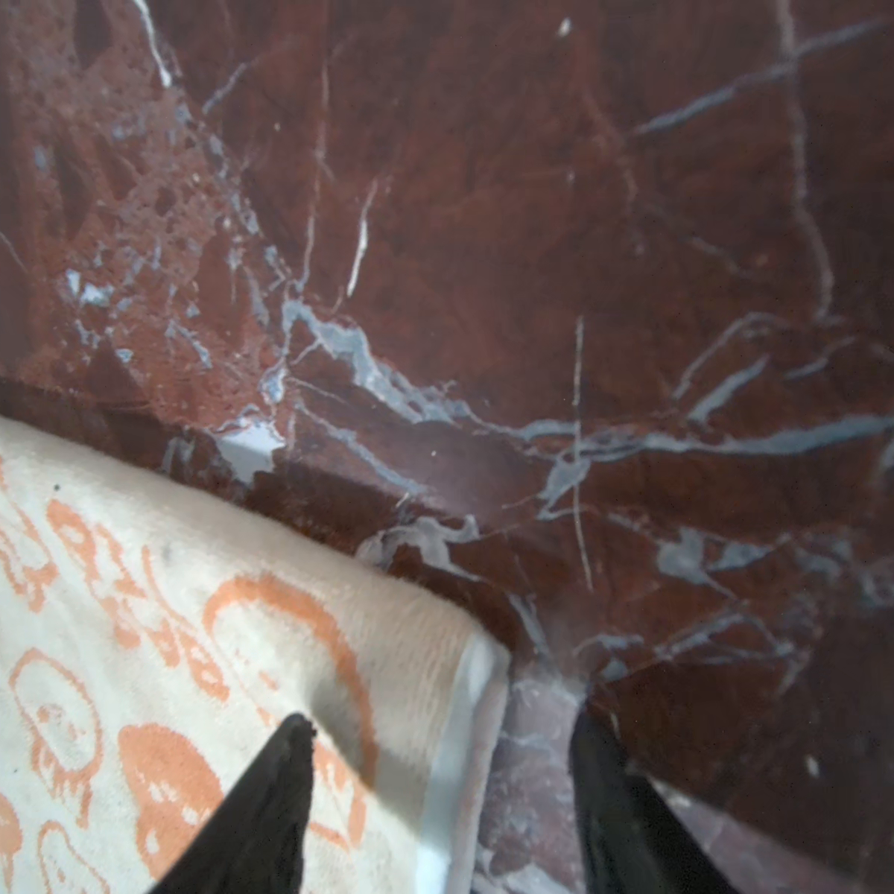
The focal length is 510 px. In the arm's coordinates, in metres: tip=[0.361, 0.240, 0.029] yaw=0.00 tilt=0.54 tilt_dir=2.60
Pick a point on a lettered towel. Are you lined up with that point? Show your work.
Lettered towel: pixel (138, 622)
Going straight down, the gripper lands at: (431, 735)
Gap right in the image: about -0.095 m
Gap up in the image: about -0.005 m, after correcting for the viewing angle (in raw pixels, the point is above the landing spot)
Image right, in the arm's axes = (cos(yaw), sin(yaw)) = (cos(0.00), sin(0.00)) = (1.000, 0.000)
Image up, in the arm's axes = (-sin(yaw), cos(yaw)) = (0.000, 1.000)
Move = gap right * image right + gap up * image up = -0.095 * (1.000, 0.000) + (-0.005) * (0.000, 1.000) = (-0.095, -0.005) m
New position = tip + move = (0.361, 0.240) + (-0.095, -0.005) = (0.266, 0.235) m
Length of the move = sqrt((-0.095)^2 + (-0.005)^2) = 0.095 m
Lined up (within 0.02 m)? 0.095 >= 0.02, so no
